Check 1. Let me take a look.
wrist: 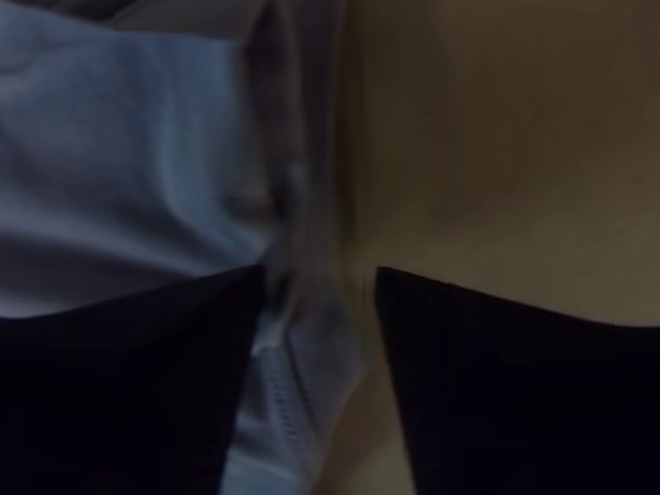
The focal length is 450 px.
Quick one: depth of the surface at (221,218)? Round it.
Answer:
0.11 m.
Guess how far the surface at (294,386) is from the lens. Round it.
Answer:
0.12 m.
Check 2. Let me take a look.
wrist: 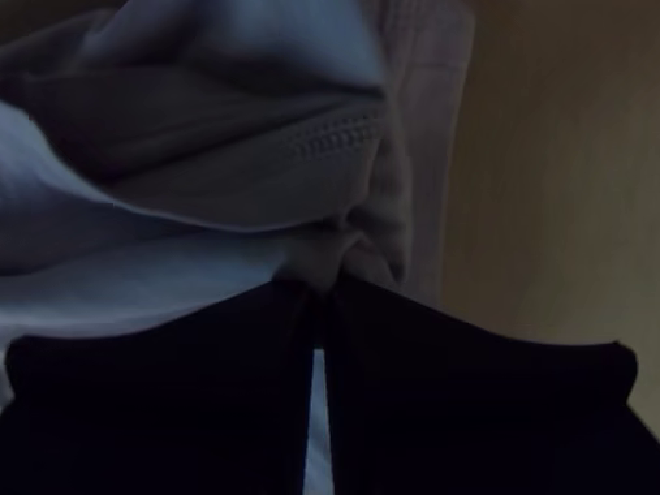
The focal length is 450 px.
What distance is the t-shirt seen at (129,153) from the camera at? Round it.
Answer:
0.10 m.
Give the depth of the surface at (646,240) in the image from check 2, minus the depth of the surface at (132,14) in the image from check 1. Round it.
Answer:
0.04 m.
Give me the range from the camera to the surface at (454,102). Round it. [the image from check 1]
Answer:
0.13 m.
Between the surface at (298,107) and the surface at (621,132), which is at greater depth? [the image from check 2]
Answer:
The surface at (621,132).
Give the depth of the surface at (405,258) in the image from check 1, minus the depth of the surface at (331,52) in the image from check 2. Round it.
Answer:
0.05 m.
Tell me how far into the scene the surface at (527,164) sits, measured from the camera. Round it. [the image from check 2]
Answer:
0.13 m.
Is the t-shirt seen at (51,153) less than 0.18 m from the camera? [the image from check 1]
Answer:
Yes.
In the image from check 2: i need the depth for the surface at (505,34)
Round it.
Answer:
0.11 m.
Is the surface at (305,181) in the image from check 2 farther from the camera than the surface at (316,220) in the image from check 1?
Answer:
No.
